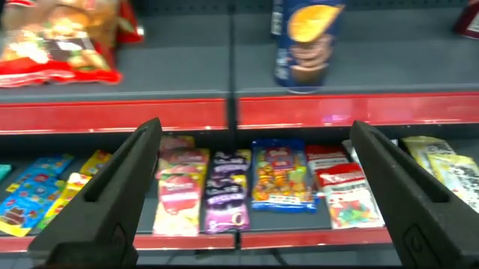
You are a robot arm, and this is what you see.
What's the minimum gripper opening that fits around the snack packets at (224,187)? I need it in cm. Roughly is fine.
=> approximately 12 centimetres
